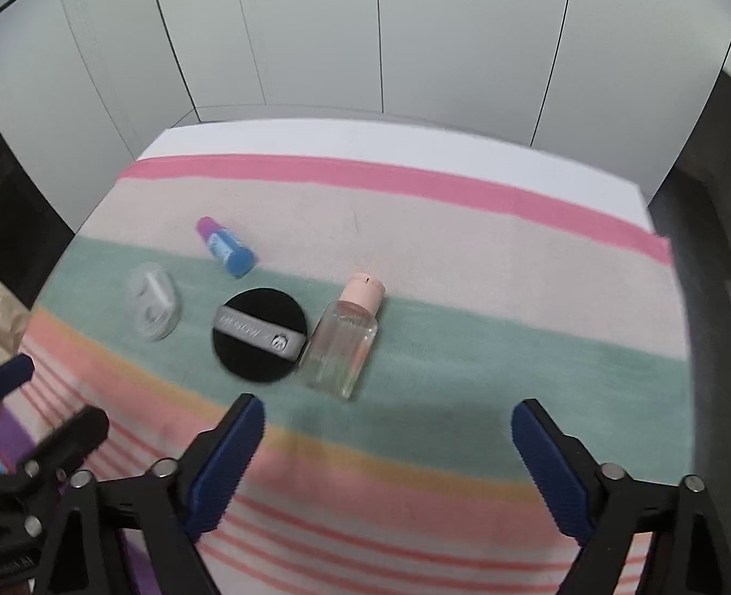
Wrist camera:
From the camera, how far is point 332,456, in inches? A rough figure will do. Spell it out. Six inches
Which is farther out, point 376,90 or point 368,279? Point 376,90
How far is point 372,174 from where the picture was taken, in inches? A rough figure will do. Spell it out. Nine inches
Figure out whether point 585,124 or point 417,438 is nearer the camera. Point 417,438
